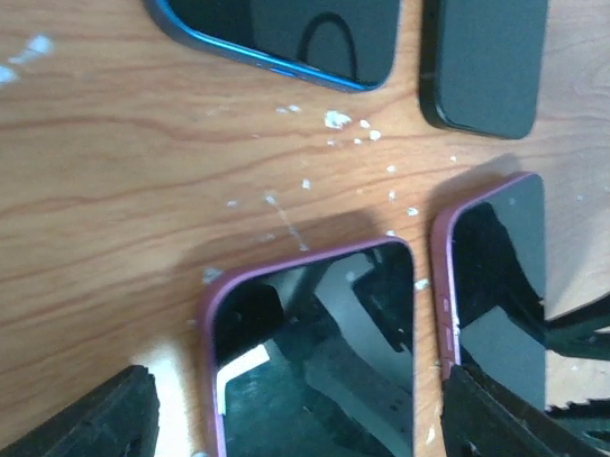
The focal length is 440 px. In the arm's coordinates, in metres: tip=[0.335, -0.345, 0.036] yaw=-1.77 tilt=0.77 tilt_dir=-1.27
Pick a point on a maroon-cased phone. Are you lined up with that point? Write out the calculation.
Maroon-cased phone: pixel (320, 343)
Spot straight below the gripper: (258, 370)
Error right in the picture: about 0.020 m
Error up in the picture: about 0.002 m
Picture right, in the arm's axes = (cos(yaw), sin(yaw)) = (cos(-1.77), sin(-1.77)) = (-0.198, -0.980)
Picture up, in the arm's axes = (-sin(yaw), cos(yaw)) = (0.980, -0.198)
Move = error right * picture right + error up * picture up = 0.020 * (-0.198, -0.980) + 0.002 * (0.980, -0.198) = (-0.002, -0.020) m
New position = tip + move = (0.335, -0.345) + (-0.002, -0.020) = (0.333, -0.365) m
Length of the move = sqrt((-0.002)^2 + (-0.020)^2) = 0.02010 m
Lined up (within 0.02 m)? 0.02010 >= 0.02, so no
